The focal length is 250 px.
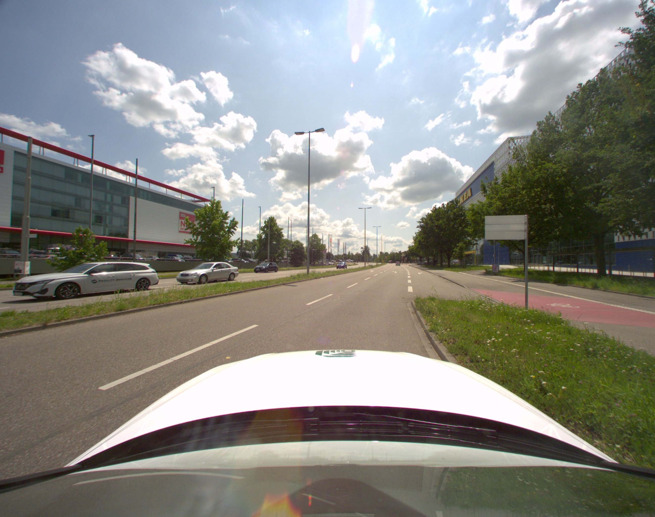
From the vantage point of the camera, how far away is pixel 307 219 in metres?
20.3

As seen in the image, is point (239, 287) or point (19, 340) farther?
point (239, 287)

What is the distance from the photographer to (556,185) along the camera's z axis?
69.2ft

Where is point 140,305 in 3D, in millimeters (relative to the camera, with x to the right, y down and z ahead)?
(-5400, 1350, 6892)

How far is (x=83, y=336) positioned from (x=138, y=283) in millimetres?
8769

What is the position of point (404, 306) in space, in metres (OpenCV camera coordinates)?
(2.63, 1.74, 8.84)

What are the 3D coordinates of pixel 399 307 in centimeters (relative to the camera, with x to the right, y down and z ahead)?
(233, 173, 846)

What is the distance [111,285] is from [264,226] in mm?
39597

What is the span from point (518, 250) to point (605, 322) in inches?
1277

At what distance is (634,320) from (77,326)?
44.0ft

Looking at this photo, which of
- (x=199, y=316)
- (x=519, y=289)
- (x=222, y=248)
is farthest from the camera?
(x=222, y=248)

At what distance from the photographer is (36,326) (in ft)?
15.8

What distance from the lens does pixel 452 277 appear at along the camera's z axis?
24463mm

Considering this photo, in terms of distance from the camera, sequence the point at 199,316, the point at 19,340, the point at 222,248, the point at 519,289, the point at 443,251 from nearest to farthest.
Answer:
the point at 19,340 < the point at 199,316 < the point at 519,289 < the point at 222,248 < the point at 443,251

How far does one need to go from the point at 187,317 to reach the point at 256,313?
1.69m

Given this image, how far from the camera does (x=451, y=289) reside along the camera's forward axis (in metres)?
14.7

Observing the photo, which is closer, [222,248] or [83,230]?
[83,230]

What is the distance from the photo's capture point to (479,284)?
1679cm

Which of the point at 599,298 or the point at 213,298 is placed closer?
the point at 213,298

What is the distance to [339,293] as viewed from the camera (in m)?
11.7

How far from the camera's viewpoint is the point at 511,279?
20947mm

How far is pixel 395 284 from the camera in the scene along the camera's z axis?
16651 millimetres

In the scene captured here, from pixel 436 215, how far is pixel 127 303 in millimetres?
57193
